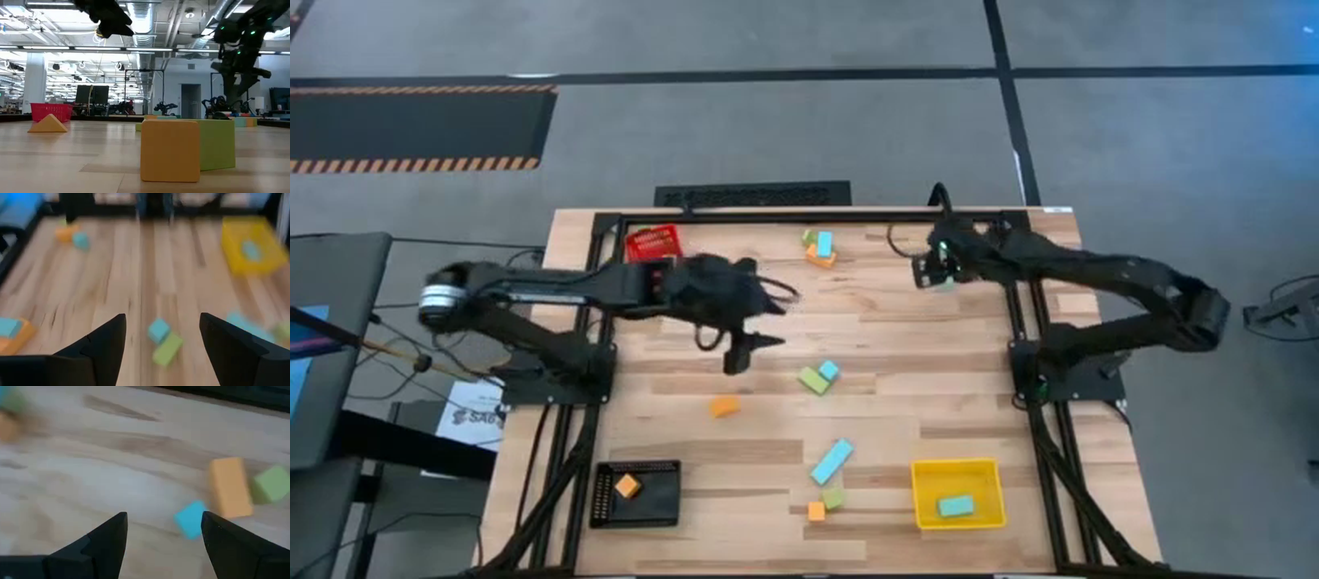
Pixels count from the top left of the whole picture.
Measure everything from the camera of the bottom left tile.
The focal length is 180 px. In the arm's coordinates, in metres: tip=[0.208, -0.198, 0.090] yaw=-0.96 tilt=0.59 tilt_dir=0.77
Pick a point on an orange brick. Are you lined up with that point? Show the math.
Orange brick: pixel (229, 487)
Spot straight below the gripper: (166, 524)
Gap right in the picture ≈ 0.063 m
Gap up in the picture ≈ 0.035 m
Picture right, in the arm's axes = (cos(yaw), sin(yaw)) = (cos(-0.96), sin(-0.96)) = (0.574, -0.819)
Picture up, in the arm's axes = (-sin(yaw), cos(yaw)) = (0.819, 0.574)
Move = gap right × picture right + gap up × picture up = 0.063 × (0.574, -0.819) + 0.035 × (0.819, 0.574) = (0.065, -0.032) m
Goal = tip + move = (0.208, -0.198) + (0.065, -0.032) = (0.273, -0.230) m
Distance to move = √(0.065² + (-0.032)²) = 0.072 m
Lined up (within 0.02 m)? 0.072 ≥ 0.02, so no
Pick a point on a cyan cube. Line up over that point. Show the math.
Cyan cube: pixel (192, 520)
Spot straight below the gripper: (166, 524)
Gap right in the picture ≈ 0.025 m
Gap up in the picture ≈ 0.004 m
Picture right, in the arm's axes = (cos(yaw), sin(yaw)) = (cos(-0.96), sin(-0.96)) = (0.574, -0.819)
Picture up, in the arm's axes = (-sin(yaw), cos(yaw)) = (0.819, 0.574)
Move = gap right × picture right + gap up × picture up = 0.025 × (0.574, -0.819) + 0.004 × (0.819, 0.574) = (0.018, -0.018) m
Goal = tip + move = (0.208, -0.198) + (0.018, -0.018) = (0.226, -0.216) m
Distance to move = √(0.018² + (-0.018)²) = 0.025 m
Already lined up (within 0.02 m)? 0.025 ≥ 0.02, so no
